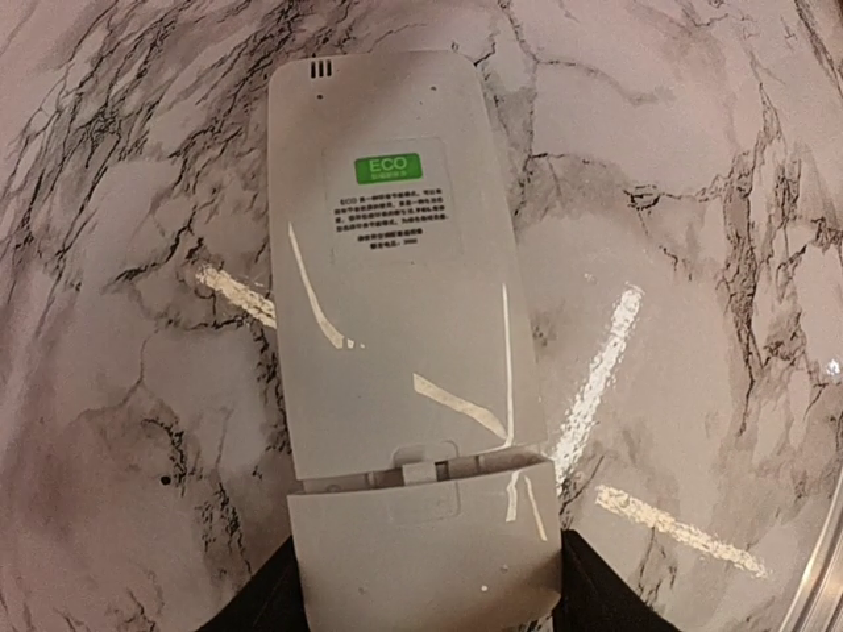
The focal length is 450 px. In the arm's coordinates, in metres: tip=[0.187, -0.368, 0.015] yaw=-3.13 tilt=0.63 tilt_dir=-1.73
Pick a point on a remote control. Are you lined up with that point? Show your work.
Remote control: at (402, 303)
Spot straight below the gripper: (434, 556)
Error right in the picture ≈ -0.006 m
Error up in the picture ≈ 0.056 m
Picture right, in the arm's axes = (cos(yaw), sin(yaw)) = (cos(-3.13), sin(-3.13)) = (-1.000, -0.012)
Picture up, in the arm's axes = (-sin(yaw), cos(yaw)) = (0.012, -1.000)
Move = error right × picture right + error up × picture up = -0.006 × (-1.000, -0.012) + 0.056 × (0.012, -1.000) = (0.007, -0.056) m
Target = tip + move = (0.187, -0.368) + (0.007, -0.056) = (0.194, -0.424) m
Length of the move = √(0.007² + (-0.056)²) = 0.056 m
Lined up (within 0.02 m)? 0.056 ≥ 0.02, so no
